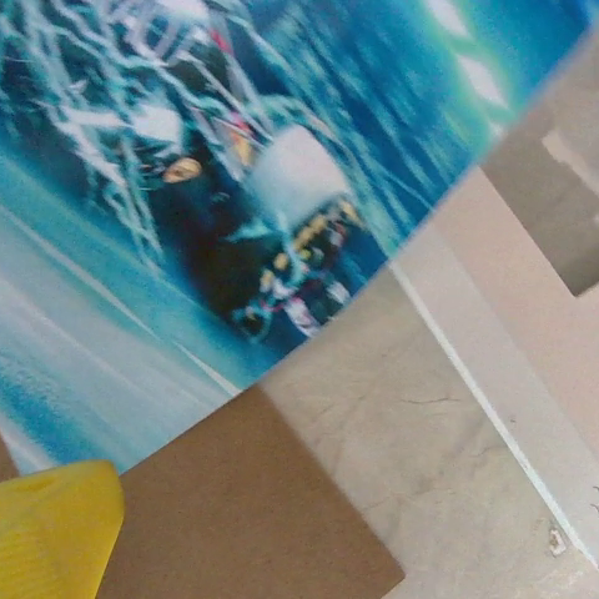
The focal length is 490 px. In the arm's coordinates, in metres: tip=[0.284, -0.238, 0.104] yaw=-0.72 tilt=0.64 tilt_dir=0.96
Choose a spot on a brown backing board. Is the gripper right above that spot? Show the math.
Brown backing board: at (236, 514)
Going straight down, the gripper lands at: (382, 441)
Error right in the picture ≈ -0.053 m
Error up in the picture ≈ -0.026 m
Picture right, in the arm's axes = (cos(yaw), sin(yaw)) = (cos(-0.72), sin(-0.72)) = (0.752, -0.659)
Picture up, in the arm's axes = (-sin(yaw), cos(yaw)) = (0.659, 0.752)
Move = error right × picture right + error up × picture up = -0.053 × (0.752, -0.659) + (-0.026) × (0.659, 0.752) = (-0.057, 0.015) m
Target = tip + move = (0.284, -0.238) + (-0.057, 0.015) = (0.227, -0.223) m
Distance to move = √((-0.057)² + 0.015²) = 0.059 m
Lined up (within 0.02 m)? 0.059 ≥ 0.02, so no
